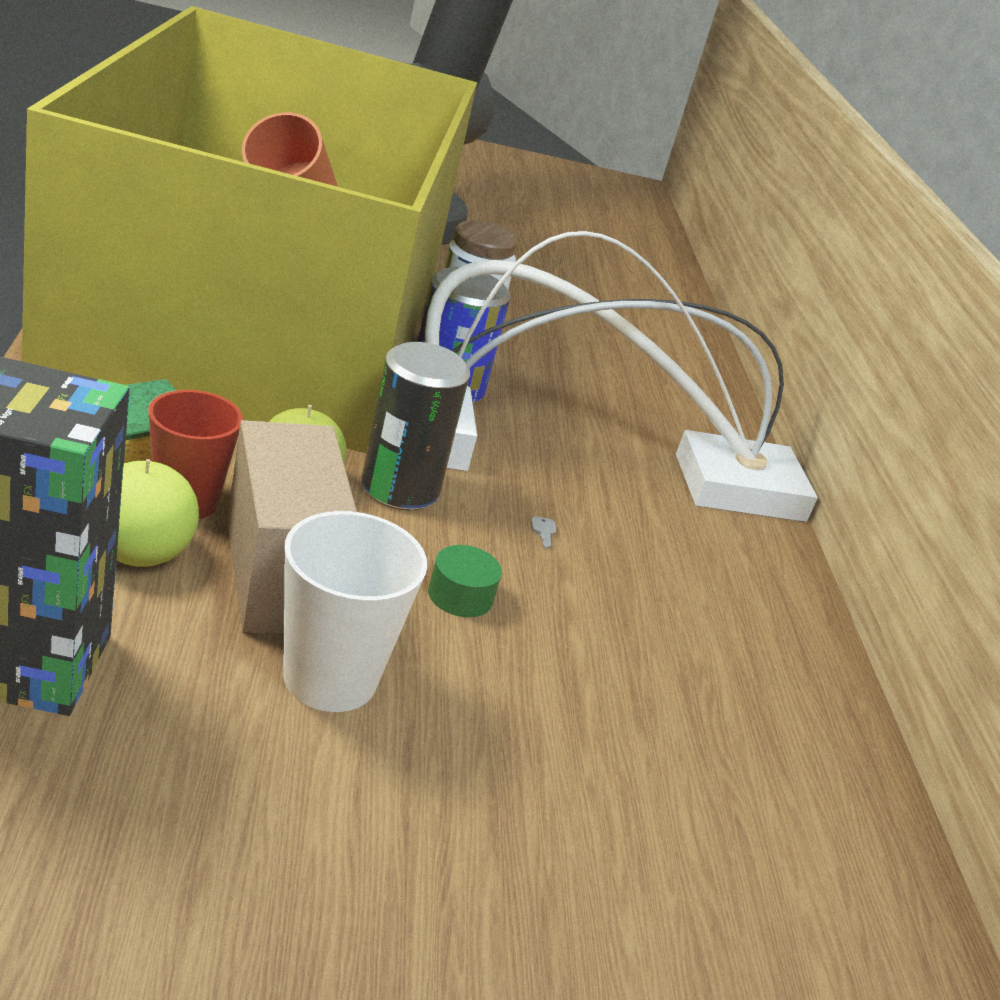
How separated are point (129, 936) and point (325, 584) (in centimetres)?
25.6

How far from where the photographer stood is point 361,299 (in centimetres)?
95.8

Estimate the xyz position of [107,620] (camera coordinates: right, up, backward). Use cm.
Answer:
(-24.6, -7.6, -76.2)

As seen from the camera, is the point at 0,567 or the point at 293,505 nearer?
the point at 0,567

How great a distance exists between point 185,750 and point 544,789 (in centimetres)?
22.1

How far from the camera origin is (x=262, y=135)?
118.7 cm

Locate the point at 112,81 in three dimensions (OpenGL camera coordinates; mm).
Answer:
(-333, 360, -1044)

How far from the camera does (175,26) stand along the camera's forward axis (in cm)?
117.9

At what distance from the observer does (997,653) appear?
791 mm

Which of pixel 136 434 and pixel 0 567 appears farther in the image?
pixel 136 434

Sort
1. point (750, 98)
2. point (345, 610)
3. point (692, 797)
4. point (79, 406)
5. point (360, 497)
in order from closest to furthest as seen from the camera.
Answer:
point (79, 406) → point (345, 610) → point (692, 797) → point (360, 497) → point (750, 98)

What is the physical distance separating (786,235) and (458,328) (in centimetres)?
42.7

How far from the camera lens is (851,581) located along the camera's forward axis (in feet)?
3.323

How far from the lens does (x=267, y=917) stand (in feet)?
2.099

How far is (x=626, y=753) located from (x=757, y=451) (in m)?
0.402

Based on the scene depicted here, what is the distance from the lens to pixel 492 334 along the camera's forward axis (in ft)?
3.624

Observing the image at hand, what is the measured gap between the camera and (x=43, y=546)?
2.140 ft
